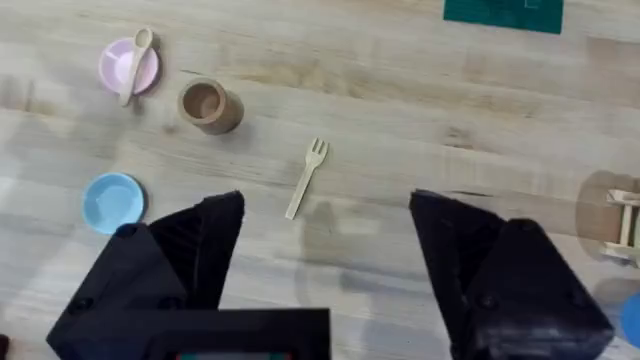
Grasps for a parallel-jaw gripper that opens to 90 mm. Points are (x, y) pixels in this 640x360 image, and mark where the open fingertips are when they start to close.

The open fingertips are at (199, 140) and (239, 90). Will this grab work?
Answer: Yes

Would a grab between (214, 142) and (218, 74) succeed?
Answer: Yes

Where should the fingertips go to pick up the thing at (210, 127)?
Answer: [[189, 132], [232, 87]]

